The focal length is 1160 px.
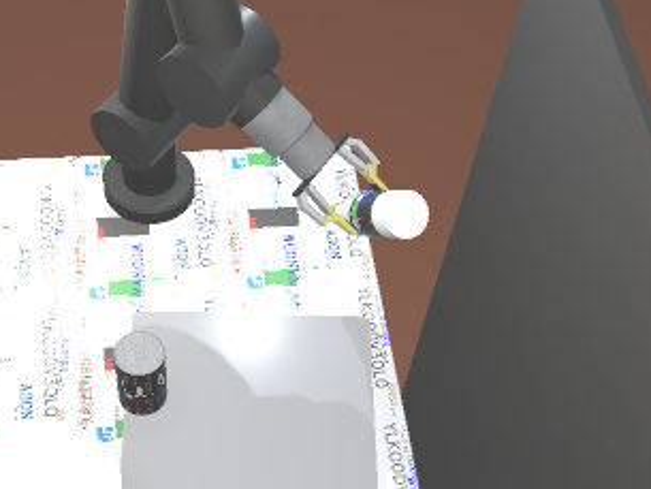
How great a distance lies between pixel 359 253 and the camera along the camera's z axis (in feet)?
5.827

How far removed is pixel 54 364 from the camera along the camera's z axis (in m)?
1.615

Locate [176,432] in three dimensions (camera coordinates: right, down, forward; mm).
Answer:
(-204, 256, 1570)

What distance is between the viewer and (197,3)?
4.470 ft

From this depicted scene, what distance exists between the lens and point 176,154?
181.0 cm

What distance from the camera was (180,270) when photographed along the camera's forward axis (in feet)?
5.667

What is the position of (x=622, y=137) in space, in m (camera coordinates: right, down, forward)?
(0.356, -0.128, 1.388)

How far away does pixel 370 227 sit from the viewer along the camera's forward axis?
146.6cm

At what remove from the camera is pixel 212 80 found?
1.382 m

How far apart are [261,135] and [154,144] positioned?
0.232 metres

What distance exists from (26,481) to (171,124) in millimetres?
527

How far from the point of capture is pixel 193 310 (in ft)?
5.537

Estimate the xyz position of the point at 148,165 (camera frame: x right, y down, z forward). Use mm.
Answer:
(-249, -111, 1648)

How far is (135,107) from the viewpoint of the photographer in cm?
159.9
